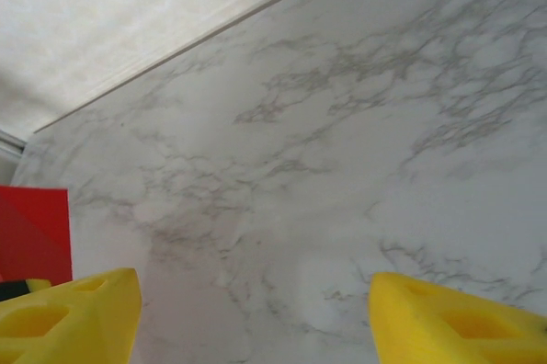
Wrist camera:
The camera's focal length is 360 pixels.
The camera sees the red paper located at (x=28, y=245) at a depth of 29.1 centimetres.
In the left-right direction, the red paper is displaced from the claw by 18.4 centimetres left.
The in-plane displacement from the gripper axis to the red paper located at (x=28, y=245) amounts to 18.4 centimetres left and 12.0 centimetres down.
